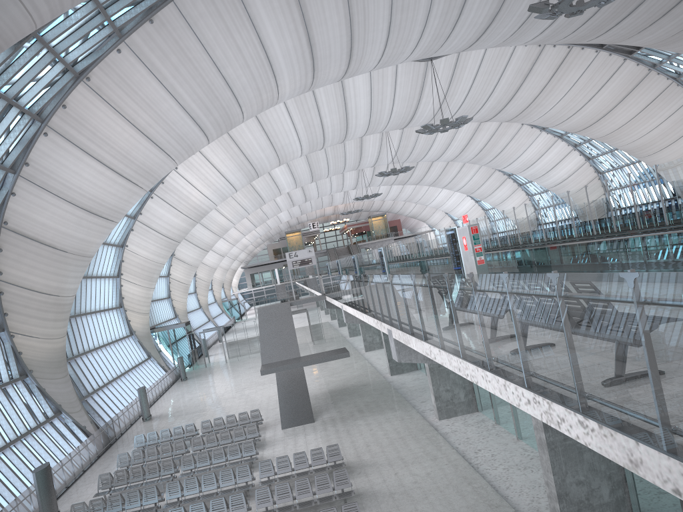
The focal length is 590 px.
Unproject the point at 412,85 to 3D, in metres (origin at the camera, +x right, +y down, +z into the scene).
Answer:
(5.23, -12.54, 43.52)

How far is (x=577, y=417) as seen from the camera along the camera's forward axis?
4.45 m

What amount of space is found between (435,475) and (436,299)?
10.6 meters

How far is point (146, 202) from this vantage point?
41.3m

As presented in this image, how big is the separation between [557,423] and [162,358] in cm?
4665

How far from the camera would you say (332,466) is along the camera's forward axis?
1803cm

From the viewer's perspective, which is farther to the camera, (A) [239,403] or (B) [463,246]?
(A) [239,403]

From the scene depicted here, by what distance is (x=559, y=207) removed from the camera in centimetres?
1709

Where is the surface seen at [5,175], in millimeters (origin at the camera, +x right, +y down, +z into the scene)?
(-12724, -3070, 22411)

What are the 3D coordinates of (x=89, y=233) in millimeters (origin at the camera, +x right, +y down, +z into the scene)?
(-11755, -1074, 27614)

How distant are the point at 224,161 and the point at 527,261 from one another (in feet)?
101

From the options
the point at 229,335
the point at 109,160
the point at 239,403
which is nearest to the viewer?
the point at 109,160

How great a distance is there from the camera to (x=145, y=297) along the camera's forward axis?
151 feet

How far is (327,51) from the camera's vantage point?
91.1 feet

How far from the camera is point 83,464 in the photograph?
24934 millimetres

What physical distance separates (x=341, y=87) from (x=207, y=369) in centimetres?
2522

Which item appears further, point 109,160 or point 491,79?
point 491,79

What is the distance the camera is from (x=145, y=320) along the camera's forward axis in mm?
46508

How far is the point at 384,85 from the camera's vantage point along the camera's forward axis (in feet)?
140

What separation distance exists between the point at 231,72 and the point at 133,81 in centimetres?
431

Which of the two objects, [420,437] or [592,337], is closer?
[592,337]

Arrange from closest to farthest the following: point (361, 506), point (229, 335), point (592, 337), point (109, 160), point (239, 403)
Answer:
1. point (592, 337)
2. point (361, 506)
3. point (109, 160)
4. point (239, 403)
5. point (229, 335)

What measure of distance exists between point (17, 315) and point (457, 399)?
751 inches
